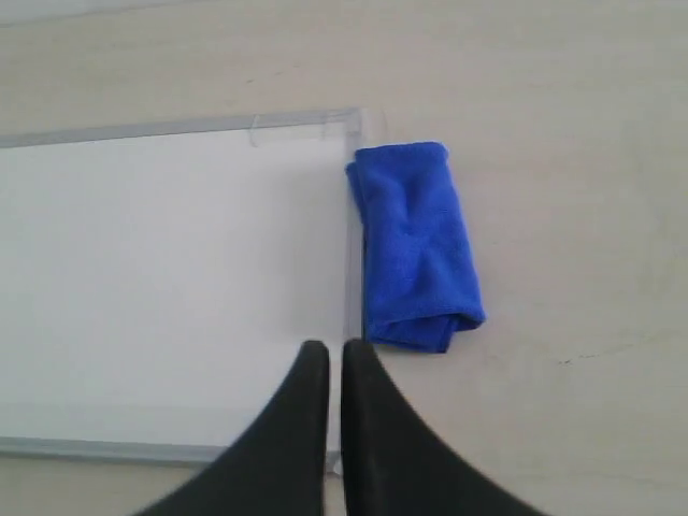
Please report the distance between the lens and the surface at <83, 461>. (in centimetres) ~39.2 cm
Report the depth value at the surface at <141, 443>. (in centimetres) ~38.9 cm
What is the distance between the camera and the surface at <517, 118>? (in centimetres) ~44.7 cm
Say the depth of the surface at <180, 334>. (in centimetres) ~42.2 cm
